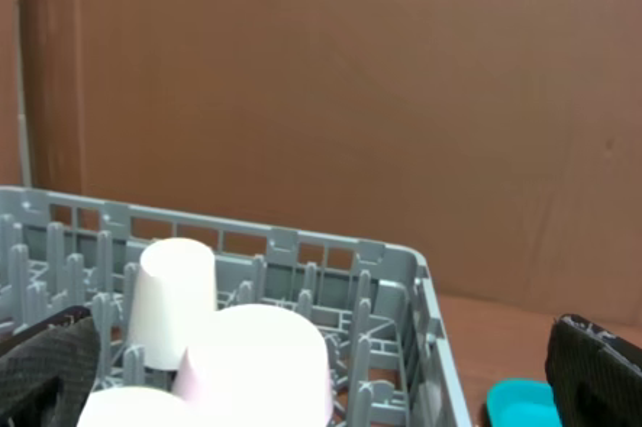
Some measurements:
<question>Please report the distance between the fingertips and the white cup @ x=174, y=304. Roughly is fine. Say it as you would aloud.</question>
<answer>twenty-nine centimetres</answer>
